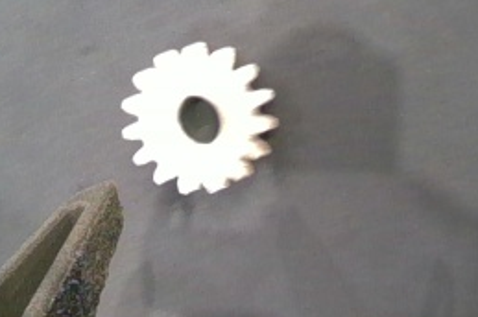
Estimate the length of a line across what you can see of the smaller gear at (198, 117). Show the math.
Physical size ≈ 4.1 cm
Edges: (162, 54), (233, 179)
Size in pixels = √((233 − 162)² + (179 − 54)²) = 144 px
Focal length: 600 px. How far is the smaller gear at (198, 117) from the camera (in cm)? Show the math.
Distance from the camera = focal length × physical size / size in pixels = 600 × 4.1 / 144 = 17.1 cm
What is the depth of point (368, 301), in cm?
21.2
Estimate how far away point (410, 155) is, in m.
0.199
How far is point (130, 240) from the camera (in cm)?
20.8
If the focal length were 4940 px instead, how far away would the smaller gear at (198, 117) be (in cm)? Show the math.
Distance from the camera = focal length × physical size / size in pixels = 4940 × 4.1 / 144 = 140.7 cm
